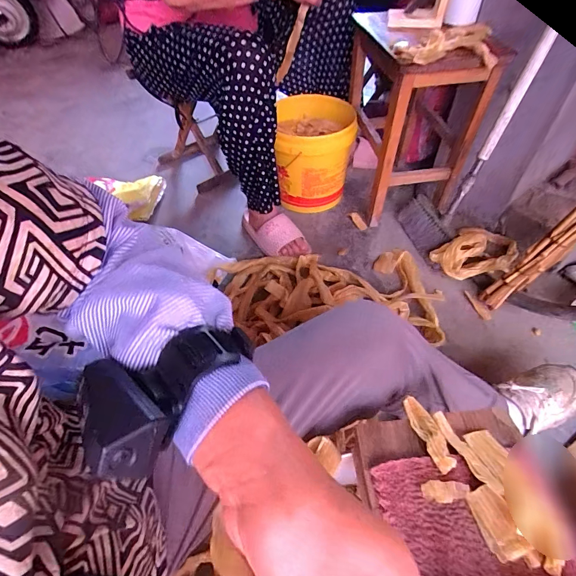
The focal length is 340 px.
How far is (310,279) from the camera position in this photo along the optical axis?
78.6 cm

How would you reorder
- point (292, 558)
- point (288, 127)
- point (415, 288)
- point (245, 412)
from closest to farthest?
point (292, 558) < point (245, 412) < point (415, 288) < point (288, 127)

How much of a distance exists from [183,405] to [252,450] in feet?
0.161

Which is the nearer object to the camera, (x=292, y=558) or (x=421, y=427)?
(x=292, y=558)

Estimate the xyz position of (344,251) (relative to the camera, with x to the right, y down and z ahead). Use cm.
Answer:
(14.9, -9.5, 90.8)

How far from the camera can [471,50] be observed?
2.169ft

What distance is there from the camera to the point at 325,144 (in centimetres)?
87.4

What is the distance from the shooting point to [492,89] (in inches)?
29.30

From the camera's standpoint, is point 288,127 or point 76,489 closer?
point 76,489

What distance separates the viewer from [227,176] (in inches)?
41.86

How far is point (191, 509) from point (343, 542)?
0.820ft

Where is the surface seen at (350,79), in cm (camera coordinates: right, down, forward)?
(18.1, -60.6, 99.7)

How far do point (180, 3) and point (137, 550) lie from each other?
81.6cm

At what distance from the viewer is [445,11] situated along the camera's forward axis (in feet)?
2.743

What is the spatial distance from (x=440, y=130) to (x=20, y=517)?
1071 mm

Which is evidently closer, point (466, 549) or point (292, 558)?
point (292, 558)

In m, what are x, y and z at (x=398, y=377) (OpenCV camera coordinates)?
(0.119, 0.096, 0.370)

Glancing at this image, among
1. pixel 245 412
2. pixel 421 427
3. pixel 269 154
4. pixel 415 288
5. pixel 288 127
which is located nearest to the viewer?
pixel 245 412

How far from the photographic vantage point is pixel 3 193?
174 millimetres

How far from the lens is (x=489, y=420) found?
0.338 m

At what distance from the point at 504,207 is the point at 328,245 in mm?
457

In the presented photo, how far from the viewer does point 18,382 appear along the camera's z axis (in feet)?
0.632

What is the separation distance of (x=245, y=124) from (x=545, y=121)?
0.648 metres
